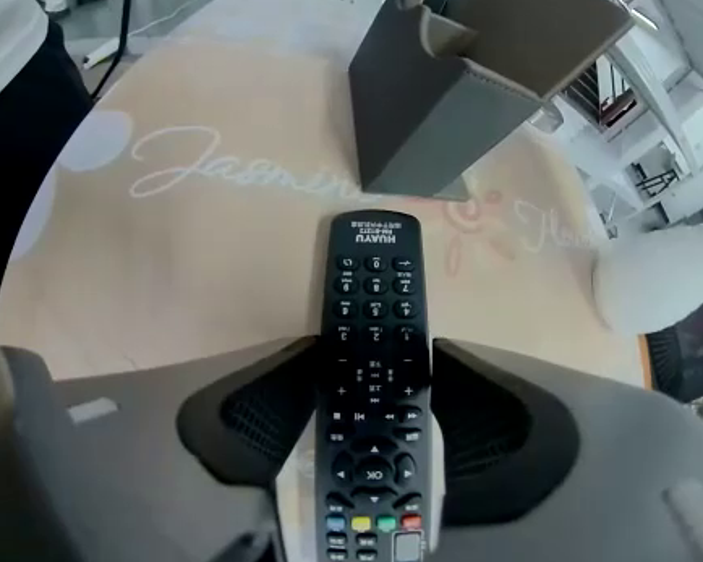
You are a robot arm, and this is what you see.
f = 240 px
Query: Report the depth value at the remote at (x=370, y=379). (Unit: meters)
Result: 0.106m
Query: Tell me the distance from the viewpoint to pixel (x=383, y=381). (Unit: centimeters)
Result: 10.6cm
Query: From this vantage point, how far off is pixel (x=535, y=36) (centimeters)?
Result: 6.6cm
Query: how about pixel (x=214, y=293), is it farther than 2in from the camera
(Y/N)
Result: Y
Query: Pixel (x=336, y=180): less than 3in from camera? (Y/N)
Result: N
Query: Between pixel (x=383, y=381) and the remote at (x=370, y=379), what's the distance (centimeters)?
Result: 0.6cm
